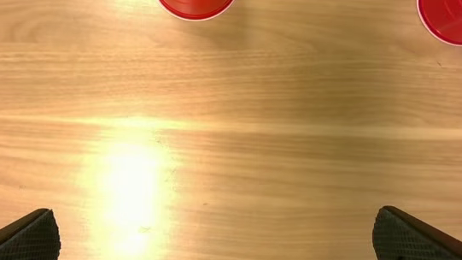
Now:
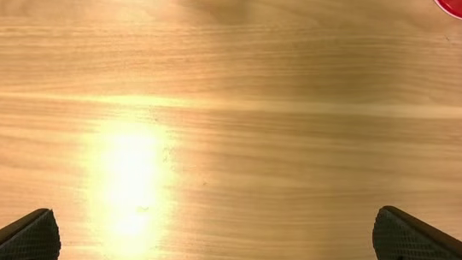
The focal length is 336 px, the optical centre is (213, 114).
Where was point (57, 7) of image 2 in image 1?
[64, 33]
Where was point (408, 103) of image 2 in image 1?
[402, 124]
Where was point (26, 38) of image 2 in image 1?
[33, 63]
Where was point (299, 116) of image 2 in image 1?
[297, 138]
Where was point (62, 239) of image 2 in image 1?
[66, 258]
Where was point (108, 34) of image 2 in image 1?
[112, 59]
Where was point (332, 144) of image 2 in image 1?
[329, 164]
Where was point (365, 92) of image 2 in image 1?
[360, 115]
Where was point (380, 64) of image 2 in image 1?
[374, 87]
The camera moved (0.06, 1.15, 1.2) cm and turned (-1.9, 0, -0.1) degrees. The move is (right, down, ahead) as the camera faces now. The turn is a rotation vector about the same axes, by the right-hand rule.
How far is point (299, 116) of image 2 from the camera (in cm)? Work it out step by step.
Same point in image 1: (297, 138)
Lens distortion: small
Without the rotation = (297, 138) rotated by (1.9, 0, 0.1) degrees = (297, 127)
Disparity in y = 127 - 116 = 11 px
Pixels from centre = 127 - 114 = 13 px
Depth = (focal length × move down - pixels from centre × move ahead) / disparity = (336 × 1.15 - 13 × 1.2) / 11 = (386.4 - 15.6) / 11 = 370.8 / 11 = 33.7 cm
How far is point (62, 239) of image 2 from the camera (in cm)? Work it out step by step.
Same point in image 1: (66, 258)
Lens distortion: small
Without the rotation = (66, 258) rotated by (1.9, 0, 0.1) degrees = (68, 245)
Disparity in x = 68 - 62 = 6 px, too small to triangulate
Depth ≈ 34.1 cm
